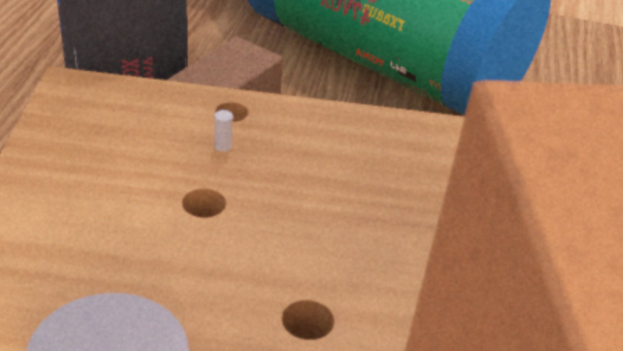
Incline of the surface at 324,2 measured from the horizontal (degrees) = 82
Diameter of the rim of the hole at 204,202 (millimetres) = 14
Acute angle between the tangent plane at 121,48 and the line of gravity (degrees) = 0
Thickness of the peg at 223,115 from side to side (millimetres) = 6
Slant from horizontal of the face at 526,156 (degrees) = 0
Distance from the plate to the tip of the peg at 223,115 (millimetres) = 12
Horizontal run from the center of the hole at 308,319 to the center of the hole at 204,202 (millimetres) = 55
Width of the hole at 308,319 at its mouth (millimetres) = 14
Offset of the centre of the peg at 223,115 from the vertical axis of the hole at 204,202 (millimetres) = 29
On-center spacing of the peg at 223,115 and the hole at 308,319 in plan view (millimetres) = 79
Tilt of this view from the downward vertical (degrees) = 51
